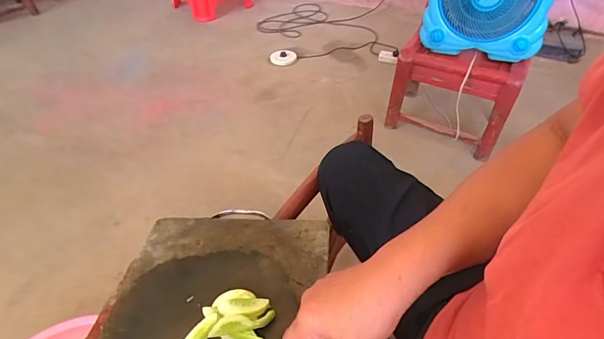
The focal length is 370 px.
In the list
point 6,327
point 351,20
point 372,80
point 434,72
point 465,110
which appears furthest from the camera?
point 351,20

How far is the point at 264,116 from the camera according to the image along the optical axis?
55.17 inches

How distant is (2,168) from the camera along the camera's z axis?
1.222m

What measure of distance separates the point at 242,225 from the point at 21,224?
86.5cm

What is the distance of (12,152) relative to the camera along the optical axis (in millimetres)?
1263

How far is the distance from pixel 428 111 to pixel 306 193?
3.410 feet

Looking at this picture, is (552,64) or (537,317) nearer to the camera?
(537,317)

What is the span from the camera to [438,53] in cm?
116.8

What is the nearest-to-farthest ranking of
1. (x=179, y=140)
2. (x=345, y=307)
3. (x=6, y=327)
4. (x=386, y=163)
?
(x=345, y=307) < (x=386, y=163) < (x=6, y=327) < (x=179, y=140)

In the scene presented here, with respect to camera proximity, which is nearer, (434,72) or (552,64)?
(434,72)

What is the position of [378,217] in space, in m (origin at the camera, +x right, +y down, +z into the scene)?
(0.121, 0.075, 0.574)

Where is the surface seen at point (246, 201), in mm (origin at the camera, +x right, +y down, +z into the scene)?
(-167, 98, 1130)

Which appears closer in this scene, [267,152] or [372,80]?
[267,152]

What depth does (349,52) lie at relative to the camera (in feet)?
5.789

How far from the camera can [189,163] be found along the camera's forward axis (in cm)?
121.6

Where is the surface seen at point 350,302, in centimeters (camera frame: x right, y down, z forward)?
(4.2, 11.4, 31.5)

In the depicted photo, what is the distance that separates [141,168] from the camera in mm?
1186

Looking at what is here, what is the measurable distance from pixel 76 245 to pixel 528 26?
1.407 meters

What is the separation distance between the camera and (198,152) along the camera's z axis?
4.131ft

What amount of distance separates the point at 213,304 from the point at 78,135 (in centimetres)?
114.4

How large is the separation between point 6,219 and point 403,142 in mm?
1265

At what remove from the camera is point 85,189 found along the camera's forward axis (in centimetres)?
115.5

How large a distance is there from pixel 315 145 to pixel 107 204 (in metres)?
0.677
